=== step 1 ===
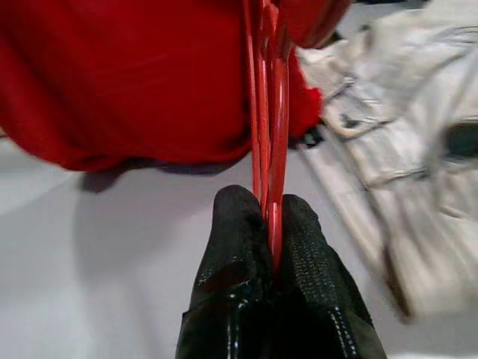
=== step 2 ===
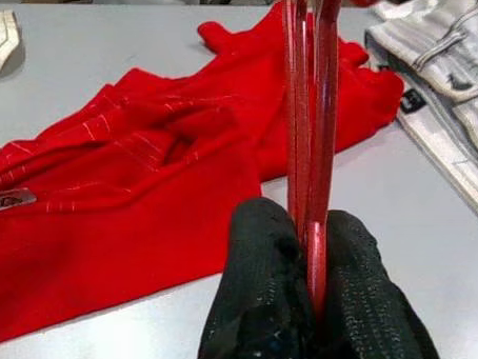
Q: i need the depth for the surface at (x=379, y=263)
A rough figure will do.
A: Approximately 7 cm.
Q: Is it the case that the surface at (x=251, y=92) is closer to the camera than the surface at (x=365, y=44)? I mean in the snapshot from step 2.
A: Yep.
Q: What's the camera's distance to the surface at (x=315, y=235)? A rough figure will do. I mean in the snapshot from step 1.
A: Maybe 7 cm.
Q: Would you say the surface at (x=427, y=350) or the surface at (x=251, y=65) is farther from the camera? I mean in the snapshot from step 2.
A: The surface at (x=251, y=65) is further away.
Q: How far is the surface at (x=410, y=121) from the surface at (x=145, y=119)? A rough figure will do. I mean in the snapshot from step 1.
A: They're about 24 cm apart.
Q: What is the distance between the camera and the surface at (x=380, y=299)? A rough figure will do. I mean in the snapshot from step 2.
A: It's about 6 cm away.
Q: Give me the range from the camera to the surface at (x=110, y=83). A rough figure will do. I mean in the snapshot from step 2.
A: Roughly 46 cm from the viewpoint.
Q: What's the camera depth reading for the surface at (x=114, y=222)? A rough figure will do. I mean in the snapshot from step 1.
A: That's 28 cm.
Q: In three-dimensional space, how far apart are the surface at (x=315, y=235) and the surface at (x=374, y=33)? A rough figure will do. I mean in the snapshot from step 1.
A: I get 37 cm.
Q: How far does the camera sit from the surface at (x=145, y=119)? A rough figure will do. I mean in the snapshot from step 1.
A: It's roughly 25 cm from the lens.
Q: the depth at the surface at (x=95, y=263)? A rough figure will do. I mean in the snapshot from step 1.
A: I'd estimate 24 cm.
